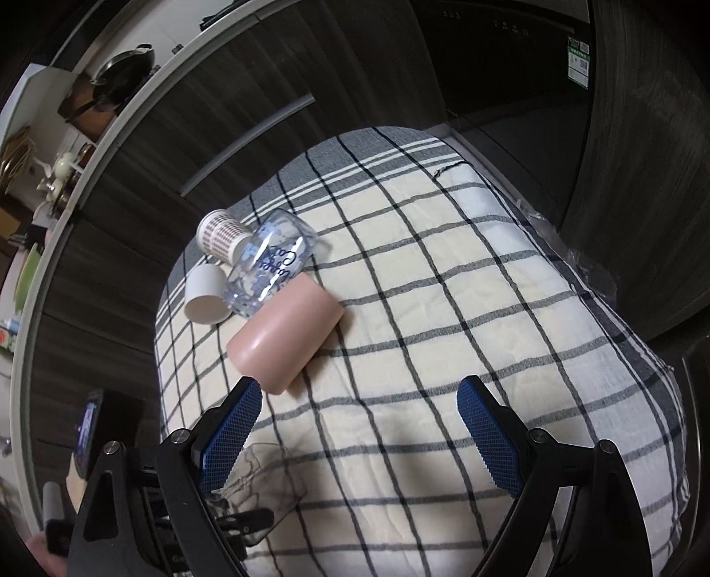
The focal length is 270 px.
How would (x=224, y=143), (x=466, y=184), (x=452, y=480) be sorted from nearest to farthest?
(x=452, y=480) < (x=466, y=184) < (x=224, y=143)

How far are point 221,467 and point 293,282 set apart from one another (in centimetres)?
19.3

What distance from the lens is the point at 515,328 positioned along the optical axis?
20.9 centimetres

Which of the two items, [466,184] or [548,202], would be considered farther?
[548,202]

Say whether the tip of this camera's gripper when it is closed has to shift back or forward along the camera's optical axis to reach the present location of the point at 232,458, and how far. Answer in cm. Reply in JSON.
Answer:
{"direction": "back", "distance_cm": 5.1}

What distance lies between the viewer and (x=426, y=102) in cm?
76.0

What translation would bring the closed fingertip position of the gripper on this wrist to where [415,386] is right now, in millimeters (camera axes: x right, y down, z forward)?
(49, 35, 100)

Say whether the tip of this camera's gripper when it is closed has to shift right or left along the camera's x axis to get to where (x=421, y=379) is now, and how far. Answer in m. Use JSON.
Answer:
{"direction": "right", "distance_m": 0.055}

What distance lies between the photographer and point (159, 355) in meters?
0.406

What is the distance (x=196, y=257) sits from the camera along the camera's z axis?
0.452 metres

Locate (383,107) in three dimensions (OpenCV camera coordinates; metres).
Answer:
(0.087, -0.686, 0.760)

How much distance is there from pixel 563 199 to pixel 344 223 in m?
0.516

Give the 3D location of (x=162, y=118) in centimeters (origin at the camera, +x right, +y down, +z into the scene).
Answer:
(-61.8, -59.0, 53.4)

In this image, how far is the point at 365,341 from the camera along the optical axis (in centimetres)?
26.4

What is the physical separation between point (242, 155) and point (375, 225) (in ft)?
2.525

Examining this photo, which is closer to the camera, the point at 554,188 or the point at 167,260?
the point at 554,188

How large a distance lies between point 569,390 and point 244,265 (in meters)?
0.335

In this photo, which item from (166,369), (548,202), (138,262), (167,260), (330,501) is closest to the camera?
(330,501)

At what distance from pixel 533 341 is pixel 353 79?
89.2 centimetres

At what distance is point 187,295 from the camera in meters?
0.311

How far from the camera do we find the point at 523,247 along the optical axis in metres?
0.229

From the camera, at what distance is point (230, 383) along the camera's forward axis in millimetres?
314

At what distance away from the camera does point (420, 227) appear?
283 mm

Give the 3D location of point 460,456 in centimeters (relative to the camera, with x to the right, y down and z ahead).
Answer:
(8.5, 12.6, 19.1)

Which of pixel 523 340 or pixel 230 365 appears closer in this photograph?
pixel 523 340

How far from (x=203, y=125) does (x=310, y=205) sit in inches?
26.35

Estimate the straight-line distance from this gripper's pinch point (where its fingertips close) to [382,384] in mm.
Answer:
120
